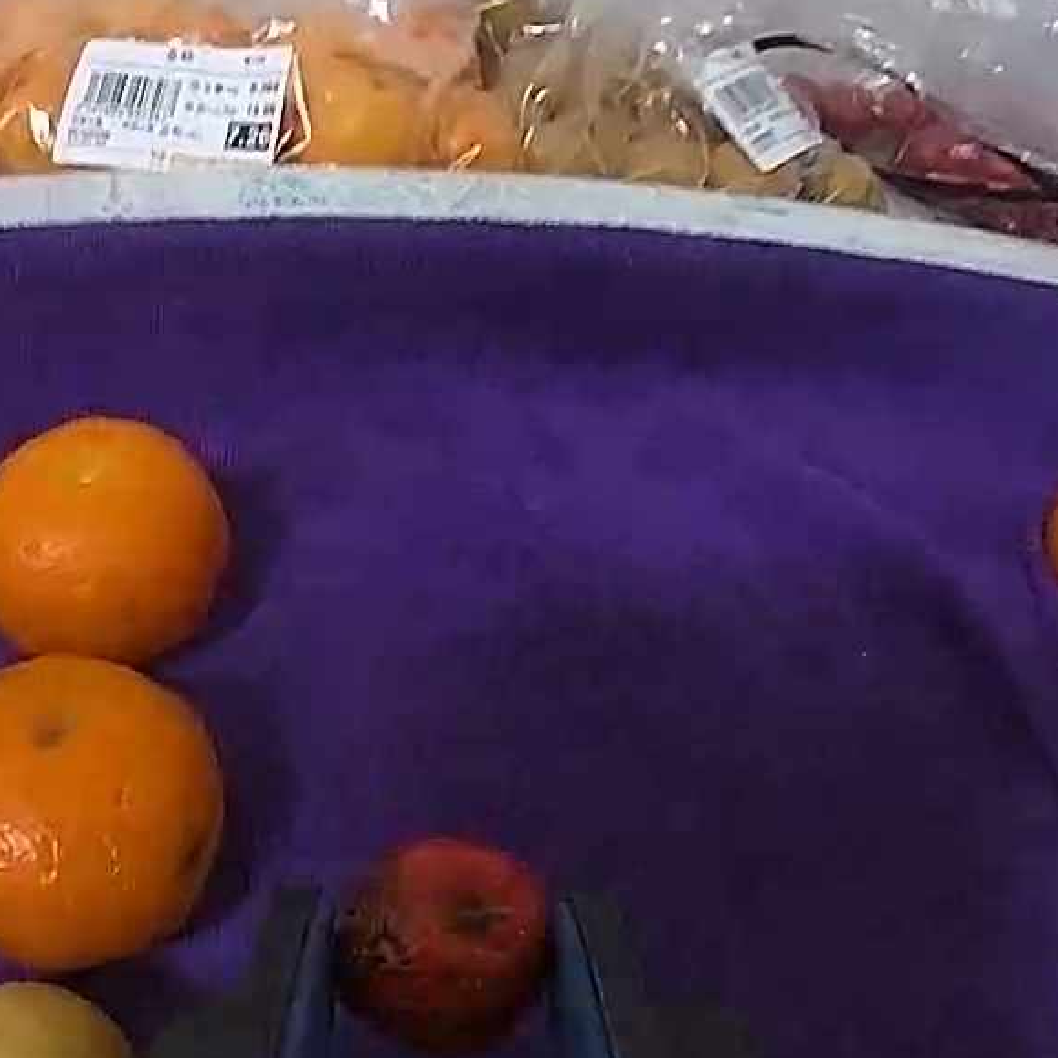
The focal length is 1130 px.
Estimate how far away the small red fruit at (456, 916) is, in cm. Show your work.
Real size ≈ 2.2 cm
Edges: (397, 1035), (491, 848)
Apparent size = √((491 − 397)² + (1035 − 848)²) = 209 px
Distance from the camera = focal length × real size ÷ apparent size = 1130 × 2.2 ÷ 209 = 11.9 cm
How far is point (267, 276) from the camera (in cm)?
20.7
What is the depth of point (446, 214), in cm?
21.6
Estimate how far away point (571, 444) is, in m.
0.225
